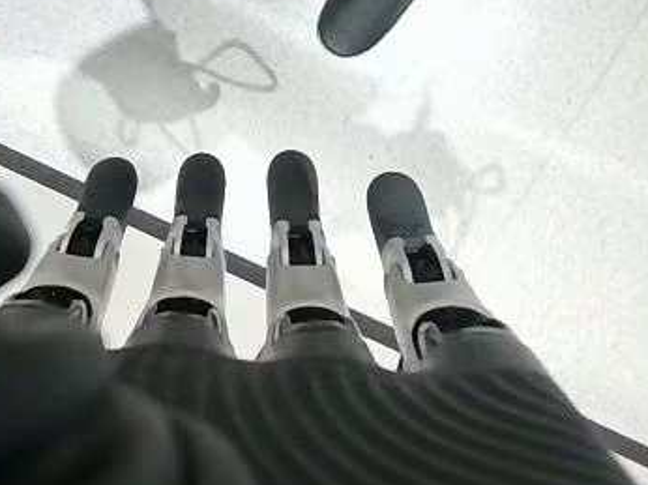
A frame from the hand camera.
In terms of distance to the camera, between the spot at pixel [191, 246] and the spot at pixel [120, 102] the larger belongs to the spot at pixel [120, 102].
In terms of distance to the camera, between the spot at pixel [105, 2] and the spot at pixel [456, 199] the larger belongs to the spot at pixel [456, 199].
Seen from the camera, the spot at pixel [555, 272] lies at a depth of 24.9 inches.
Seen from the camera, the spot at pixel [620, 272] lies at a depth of 25.0 inches.
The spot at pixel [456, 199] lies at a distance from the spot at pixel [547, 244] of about 3.9 inches.
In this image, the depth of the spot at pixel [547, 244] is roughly 24.5 inches.
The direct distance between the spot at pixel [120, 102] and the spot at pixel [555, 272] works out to 18.7 inches.
